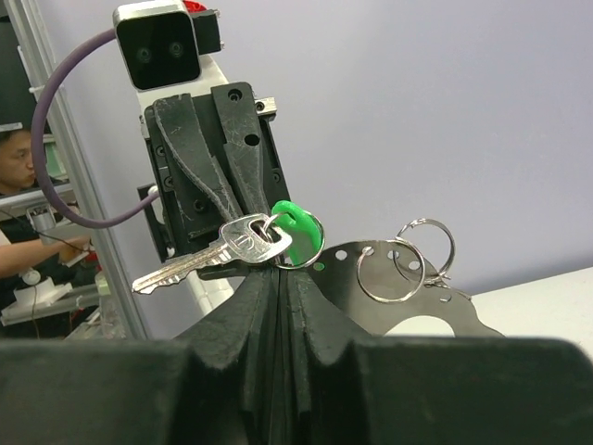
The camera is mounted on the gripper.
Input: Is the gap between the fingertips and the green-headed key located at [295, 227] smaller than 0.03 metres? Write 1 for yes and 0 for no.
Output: 1
